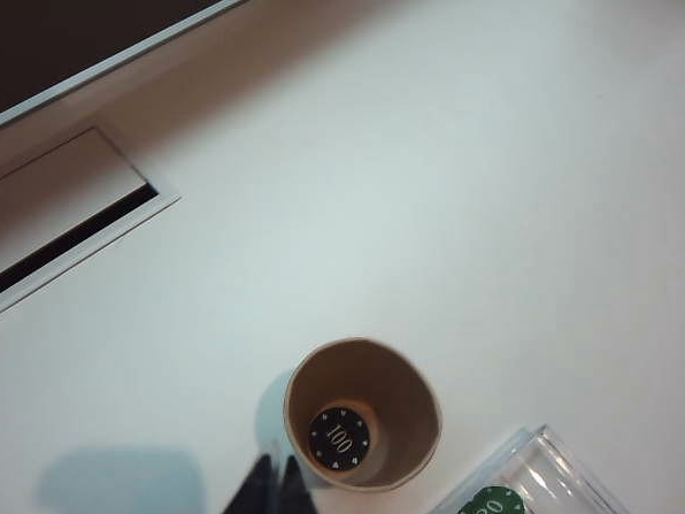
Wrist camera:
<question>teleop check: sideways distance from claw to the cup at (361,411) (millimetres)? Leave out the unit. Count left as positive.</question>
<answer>-29</answer>
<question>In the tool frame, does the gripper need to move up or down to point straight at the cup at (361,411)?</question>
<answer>down</answer>
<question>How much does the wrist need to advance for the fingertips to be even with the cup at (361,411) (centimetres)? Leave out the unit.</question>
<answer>18.1</answer>
